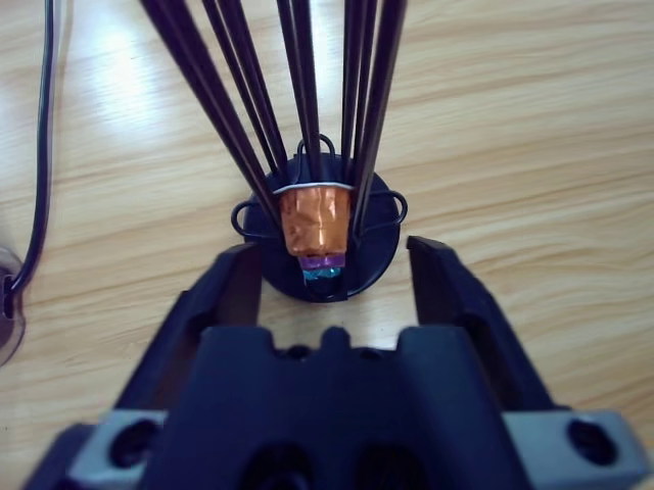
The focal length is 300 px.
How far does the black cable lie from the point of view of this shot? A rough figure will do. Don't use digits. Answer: two hundred sixteen millimetres
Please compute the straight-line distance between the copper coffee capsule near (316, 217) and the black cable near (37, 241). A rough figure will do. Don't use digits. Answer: two hundred thirty-six millimetres
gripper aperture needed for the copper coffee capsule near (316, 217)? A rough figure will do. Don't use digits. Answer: twenty-five millimetres
